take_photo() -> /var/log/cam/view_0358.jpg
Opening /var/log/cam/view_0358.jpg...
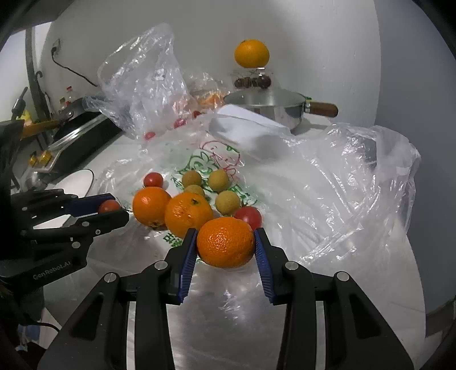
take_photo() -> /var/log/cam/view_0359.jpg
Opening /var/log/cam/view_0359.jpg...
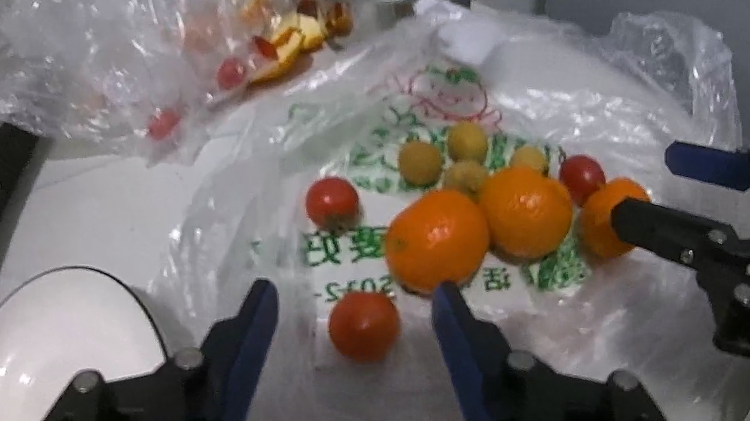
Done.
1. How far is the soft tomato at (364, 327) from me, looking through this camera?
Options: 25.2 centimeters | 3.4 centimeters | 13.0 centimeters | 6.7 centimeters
13.0 centimeters
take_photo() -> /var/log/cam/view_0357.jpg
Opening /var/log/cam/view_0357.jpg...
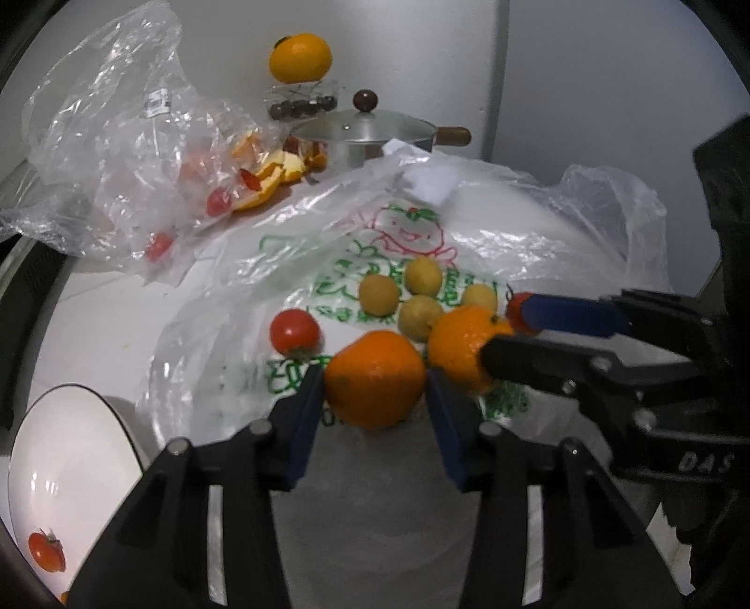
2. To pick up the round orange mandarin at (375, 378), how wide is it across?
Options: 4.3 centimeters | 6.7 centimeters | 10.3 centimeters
4.3 centimeters
